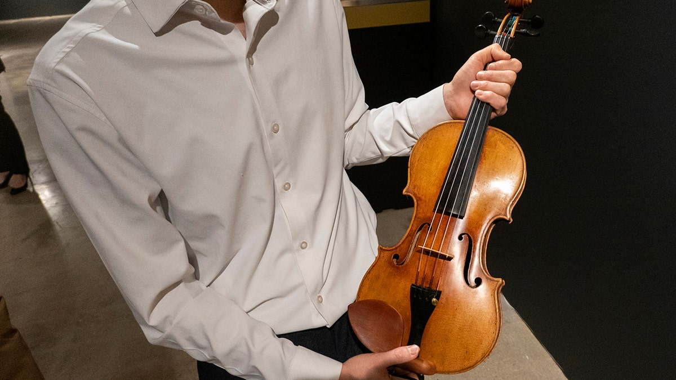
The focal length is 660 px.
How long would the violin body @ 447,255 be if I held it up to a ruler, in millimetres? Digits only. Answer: 336
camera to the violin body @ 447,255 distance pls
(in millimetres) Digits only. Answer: 900
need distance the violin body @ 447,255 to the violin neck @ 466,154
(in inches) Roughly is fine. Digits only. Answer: 6
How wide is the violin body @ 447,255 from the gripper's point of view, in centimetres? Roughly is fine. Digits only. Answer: 18
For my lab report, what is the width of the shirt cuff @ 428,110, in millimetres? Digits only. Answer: 60
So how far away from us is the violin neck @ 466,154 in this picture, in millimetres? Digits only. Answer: 946
